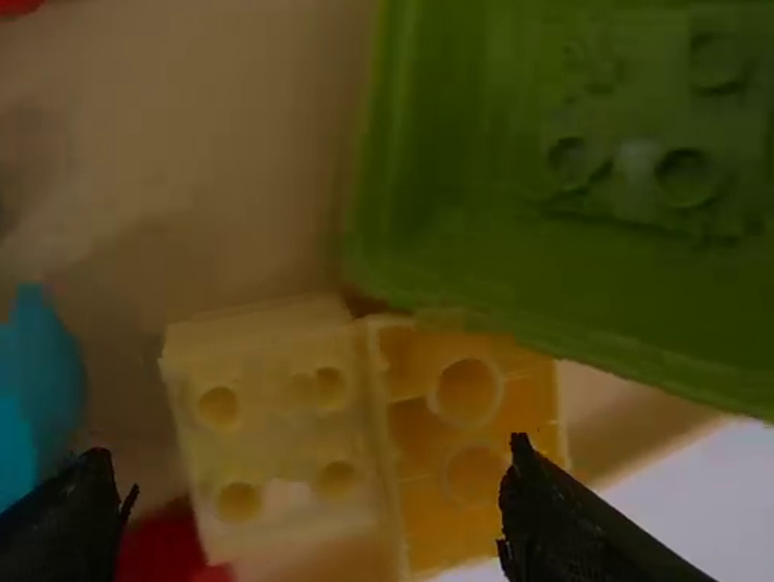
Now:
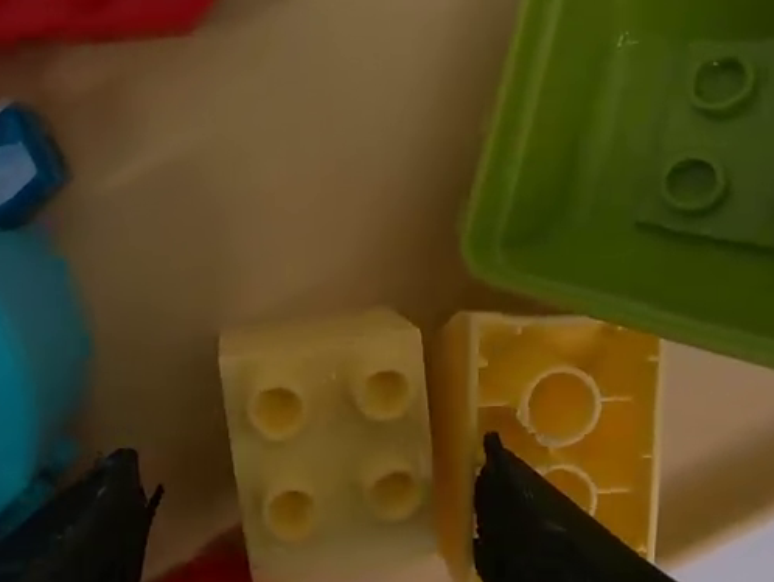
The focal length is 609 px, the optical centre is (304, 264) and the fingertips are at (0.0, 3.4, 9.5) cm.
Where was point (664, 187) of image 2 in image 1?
[545, 167]
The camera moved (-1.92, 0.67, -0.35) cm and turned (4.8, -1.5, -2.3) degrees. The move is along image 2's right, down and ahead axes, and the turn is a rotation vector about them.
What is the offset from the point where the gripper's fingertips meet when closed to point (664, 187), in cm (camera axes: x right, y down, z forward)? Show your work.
Match in image 1: (545, 167)
Lens distortion: small
Corrected for the turn = (545, 167) rotated by (-4.8, 1.5, 2.3) degrees = (564, 228)
Disparity in x = 564 − 664 = -100 px
Pixels from centre = 564 − 304 = 260 px
Depth = (focal length × move right − pixels from centre × move ahead) / disparity = (609 × (-1.92) − 260 × (-0.35)) / (-100) = (-1169.28 − (-91)) / (-100) = -1078.28 / (-100) = 10.8 cm
Right of the camera = (x − centre x) × depth / focal length = (664 − 304) × 10.8 / 609 = 6.4 cm
Down from the camera = (y − centre y) × depth / focal length = (187 − 264) × 10.8 / 609 = -1.4 cm
Offset = (right, down, depth) − fingertips = (6.4, -1.4, 10.8) − (0.0, 3.4, 9.5) = (6.4, -4.8, 1.3) cm
Between the fingers? no
